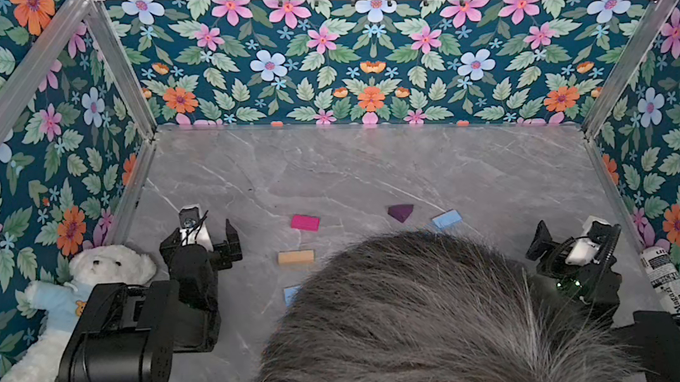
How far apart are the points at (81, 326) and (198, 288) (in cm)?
25.1
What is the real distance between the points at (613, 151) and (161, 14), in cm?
113.8
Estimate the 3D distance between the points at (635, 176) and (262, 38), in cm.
93.2
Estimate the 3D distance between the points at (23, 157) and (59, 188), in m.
0.12
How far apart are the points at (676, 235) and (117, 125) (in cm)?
128.0
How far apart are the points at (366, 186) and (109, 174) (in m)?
0.61
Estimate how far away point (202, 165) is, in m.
1.14
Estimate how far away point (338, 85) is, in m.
1.17
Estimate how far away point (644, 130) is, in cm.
106.0
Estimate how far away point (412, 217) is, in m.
1.05
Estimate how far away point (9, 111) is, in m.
0.73
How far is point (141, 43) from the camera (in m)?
1.07
